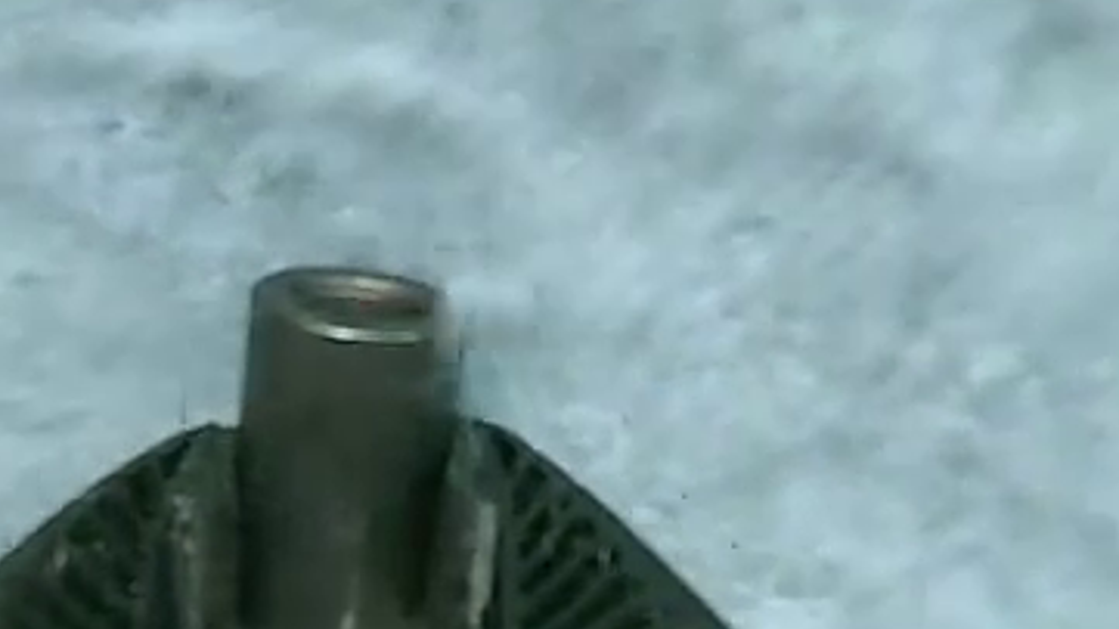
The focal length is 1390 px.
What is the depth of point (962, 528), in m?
0.122
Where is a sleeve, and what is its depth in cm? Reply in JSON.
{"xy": [345, 391], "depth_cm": 10.7}
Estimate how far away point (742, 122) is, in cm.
11.4
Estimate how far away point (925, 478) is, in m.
0.122
